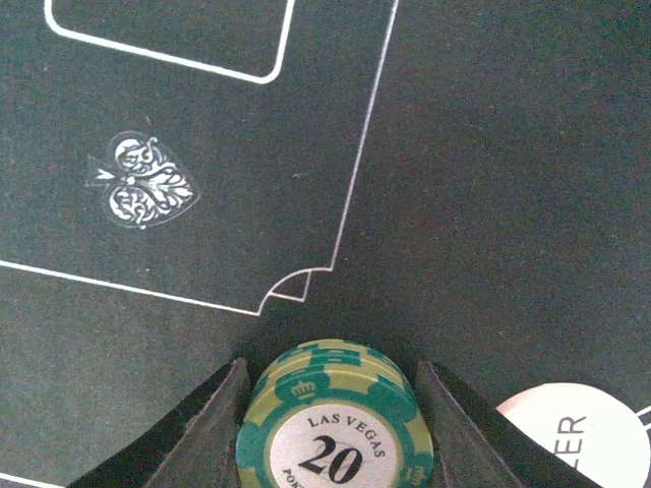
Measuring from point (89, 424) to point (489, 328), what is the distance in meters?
0.10

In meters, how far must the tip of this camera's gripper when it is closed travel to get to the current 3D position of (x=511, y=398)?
0.05

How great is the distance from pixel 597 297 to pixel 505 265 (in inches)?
1.00

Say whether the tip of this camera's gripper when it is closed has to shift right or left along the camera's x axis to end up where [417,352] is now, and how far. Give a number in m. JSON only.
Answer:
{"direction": "right", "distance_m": 0.020}

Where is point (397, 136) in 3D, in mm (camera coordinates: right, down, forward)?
(16, -23, 84)

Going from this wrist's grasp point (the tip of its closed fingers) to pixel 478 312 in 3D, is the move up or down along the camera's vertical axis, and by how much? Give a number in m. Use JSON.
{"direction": "up", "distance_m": 0.017}

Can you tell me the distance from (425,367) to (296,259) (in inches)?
1.46

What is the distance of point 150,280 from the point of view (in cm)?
8.9

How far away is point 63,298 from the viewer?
0.09m

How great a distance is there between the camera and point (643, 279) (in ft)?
0.31

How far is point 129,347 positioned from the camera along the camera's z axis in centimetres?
9.3

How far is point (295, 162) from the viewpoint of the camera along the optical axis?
0.09m

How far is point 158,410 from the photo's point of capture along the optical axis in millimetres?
97

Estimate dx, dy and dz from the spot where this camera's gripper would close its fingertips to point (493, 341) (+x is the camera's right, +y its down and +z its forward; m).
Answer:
(0.039, -0.010, 0.001)

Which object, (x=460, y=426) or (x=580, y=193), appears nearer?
(x=460, y=426)

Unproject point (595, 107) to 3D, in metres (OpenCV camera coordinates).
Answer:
(0.059, -0.030, 0.085)

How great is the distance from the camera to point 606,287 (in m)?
0.09

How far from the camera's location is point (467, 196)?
88 millimetres

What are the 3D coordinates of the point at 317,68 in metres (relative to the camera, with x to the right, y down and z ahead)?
(-0.001, -0.036, 0.081)

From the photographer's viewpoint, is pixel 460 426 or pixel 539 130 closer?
pixel 460 426

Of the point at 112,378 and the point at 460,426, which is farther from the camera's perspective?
the point at 112,378

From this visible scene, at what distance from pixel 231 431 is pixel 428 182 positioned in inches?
2.61

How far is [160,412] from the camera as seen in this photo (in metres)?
0.10
